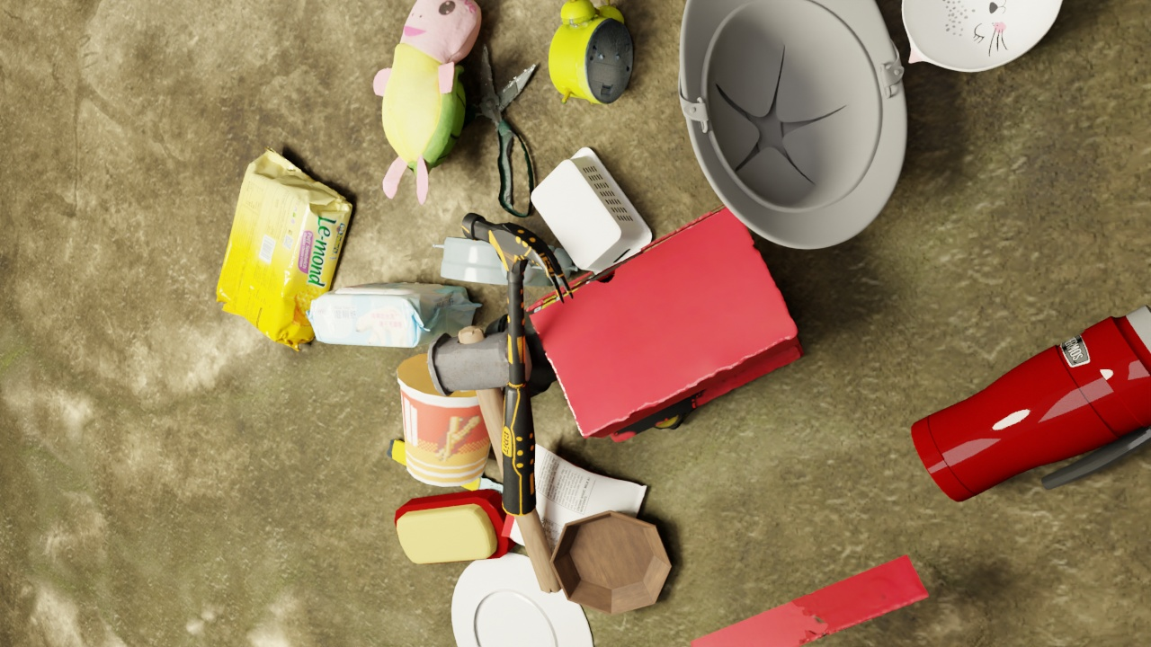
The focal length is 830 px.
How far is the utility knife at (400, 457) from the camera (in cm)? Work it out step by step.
Edge pixels: (388, 445), (501, 493)
Physical size across the view: about 15.3 cm
Size in pixels = sqrt((501 - 388)^2 + (493 - 445)^2) = 123 px
Depth = focal length * physical size / size in pixels = 830 * 15.3 / 123 = 103.2 cm
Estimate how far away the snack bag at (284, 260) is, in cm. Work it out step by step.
Edge pixels: (304, 171), (259, 330)
Physical size across the view: about 22.0 cm
Size in pixels = sqrt((304 - 259)^2 + (330 - 171)^2) = 165 px
Depth = focal length * physical size / size in pixels = 830 * 22.0 / 165 = 110.7 cm
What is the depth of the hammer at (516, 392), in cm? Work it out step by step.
Edge pixels: (476, 213), (522, 515)
Physical size across the view: about 28.1 cm
Size in pixels = sqrt((522 - 476)^2 + (515 - 213)^2) = 305 px
Depth = focal length * physical size / size in pixels = 830 * 28.1 / 305 = 76.5 cm
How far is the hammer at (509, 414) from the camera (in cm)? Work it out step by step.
Edge pixels: (511, 316), (558, 591)
Physical size across the view: about 29.6 cm
Size in pixels = sqrt((558 - 511)^2 + (591 - 316)^2) = 279 px
Depth = focal length * physical size / size in pixels = 830 * 29.6 / 279 = 88.1 cm
